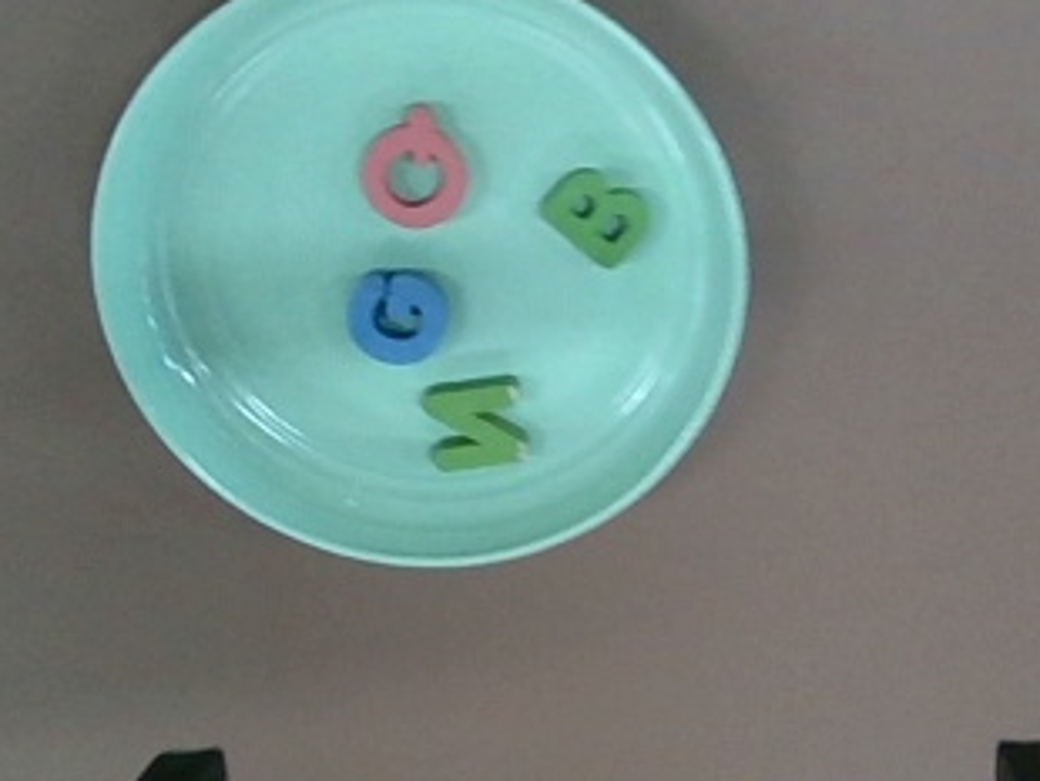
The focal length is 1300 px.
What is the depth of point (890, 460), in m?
0.455
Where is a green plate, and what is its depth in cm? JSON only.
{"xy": [246, 212], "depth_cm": 40.9}
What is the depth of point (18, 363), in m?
0.424
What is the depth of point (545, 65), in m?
0.399
